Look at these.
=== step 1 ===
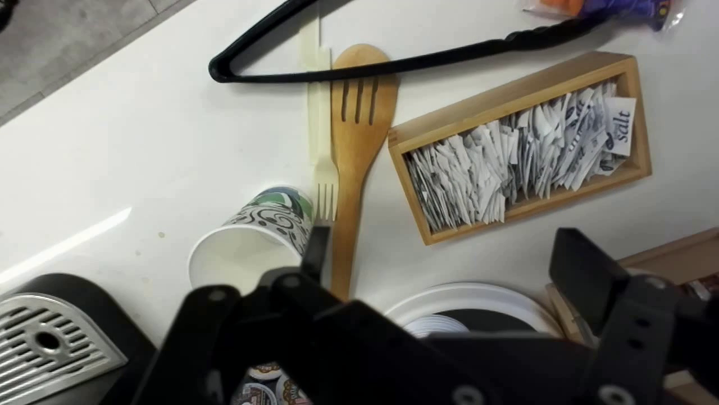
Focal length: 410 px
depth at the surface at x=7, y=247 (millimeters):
434
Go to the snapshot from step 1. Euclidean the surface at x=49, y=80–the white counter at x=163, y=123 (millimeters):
1080
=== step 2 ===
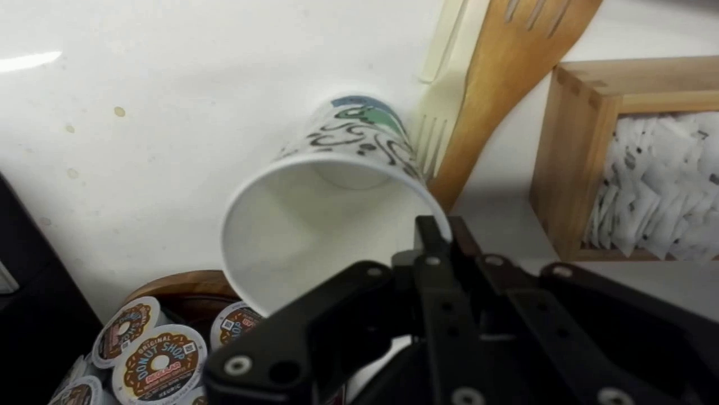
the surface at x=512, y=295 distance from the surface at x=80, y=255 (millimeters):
324
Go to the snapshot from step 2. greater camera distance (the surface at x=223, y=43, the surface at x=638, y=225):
surface at x=223, y=43
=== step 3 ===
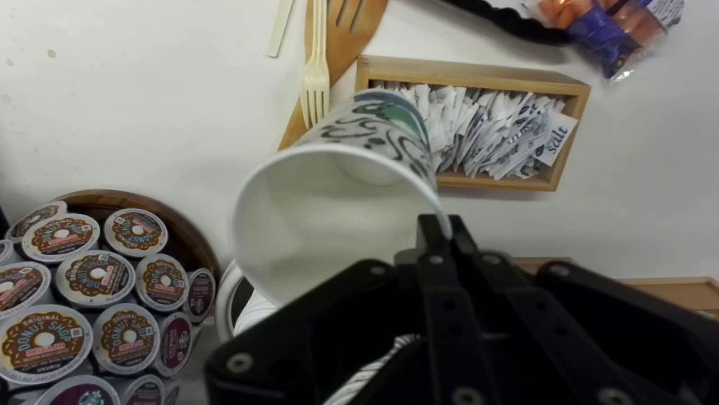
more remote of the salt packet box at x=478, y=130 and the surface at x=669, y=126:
surface at x=669, y=126
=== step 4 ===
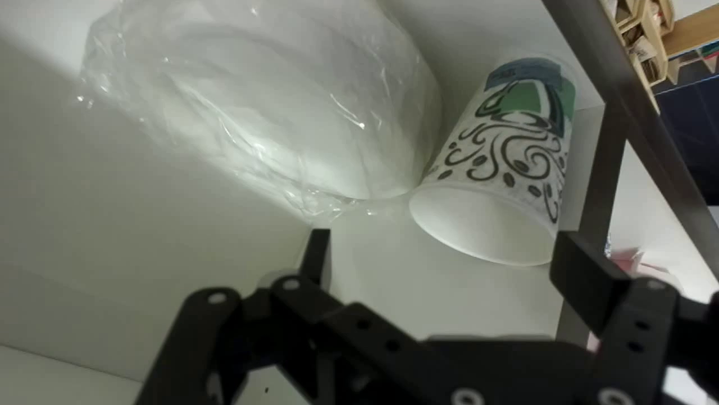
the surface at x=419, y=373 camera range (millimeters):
74
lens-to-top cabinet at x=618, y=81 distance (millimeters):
288
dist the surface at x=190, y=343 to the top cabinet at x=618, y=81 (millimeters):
314
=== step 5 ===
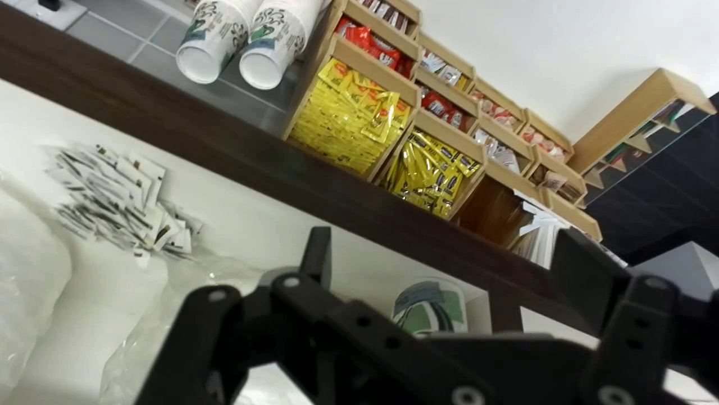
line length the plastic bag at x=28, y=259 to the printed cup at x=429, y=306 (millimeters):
321
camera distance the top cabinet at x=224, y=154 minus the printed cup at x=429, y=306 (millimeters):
-46
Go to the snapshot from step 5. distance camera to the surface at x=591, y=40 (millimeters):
837
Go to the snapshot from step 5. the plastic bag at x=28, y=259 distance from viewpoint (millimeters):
327
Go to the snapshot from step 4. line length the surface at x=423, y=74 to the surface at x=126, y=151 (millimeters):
280
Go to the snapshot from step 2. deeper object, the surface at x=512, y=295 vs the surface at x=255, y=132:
surface at x=255, y=132
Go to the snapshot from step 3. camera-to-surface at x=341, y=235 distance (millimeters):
214
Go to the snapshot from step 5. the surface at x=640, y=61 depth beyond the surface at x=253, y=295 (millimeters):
742
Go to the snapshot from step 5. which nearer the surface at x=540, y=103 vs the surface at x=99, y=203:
surface at x=99, y=203
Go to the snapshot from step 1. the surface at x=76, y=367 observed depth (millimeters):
444
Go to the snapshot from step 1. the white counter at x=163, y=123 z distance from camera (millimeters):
371
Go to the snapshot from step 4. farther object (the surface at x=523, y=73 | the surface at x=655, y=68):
surface at x=655, y=68
